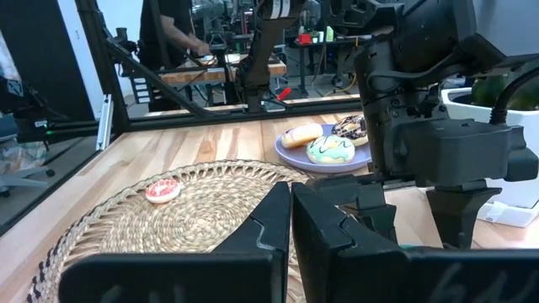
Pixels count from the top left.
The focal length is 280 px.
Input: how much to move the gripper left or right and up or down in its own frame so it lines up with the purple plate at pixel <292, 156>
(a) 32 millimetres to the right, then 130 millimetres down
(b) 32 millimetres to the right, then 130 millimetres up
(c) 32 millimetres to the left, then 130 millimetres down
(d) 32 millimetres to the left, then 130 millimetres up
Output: (a) 32 millimetres to the right, then 130 millimetres down
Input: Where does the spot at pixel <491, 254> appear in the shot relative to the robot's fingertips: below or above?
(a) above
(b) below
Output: (b) below
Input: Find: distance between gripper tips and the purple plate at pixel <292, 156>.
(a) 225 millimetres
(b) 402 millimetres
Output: (b) 402 millimetres
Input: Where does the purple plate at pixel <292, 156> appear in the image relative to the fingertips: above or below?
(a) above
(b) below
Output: (a) above
